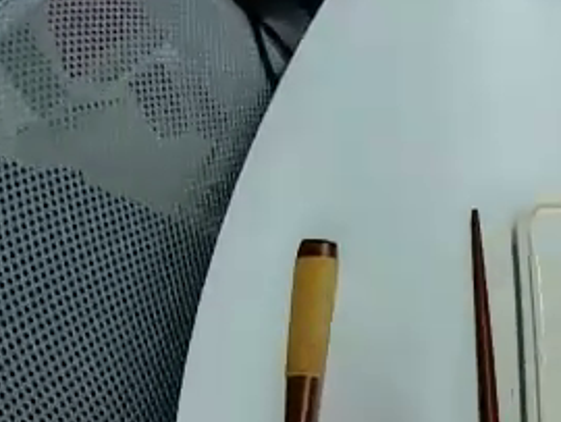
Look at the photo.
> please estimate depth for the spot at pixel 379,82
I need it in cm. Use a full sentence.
The distance from the camera to the spot at pixel 379,82 is 23.6 centimetres.
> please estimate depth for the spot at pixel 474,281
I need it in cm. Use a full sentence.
The distance from the camera to the spot at pixel 474,281 is 14.4 centimetres.
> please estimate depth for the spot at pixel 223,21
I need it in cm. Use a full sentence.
The distance from the camera to the spot at pixel 223,21 is 24.9 centimetres.
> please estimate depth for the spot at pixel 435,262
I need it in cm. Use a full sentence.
The distance from the camera to the spot at pixel 435,262 is 15.4 centimetres.
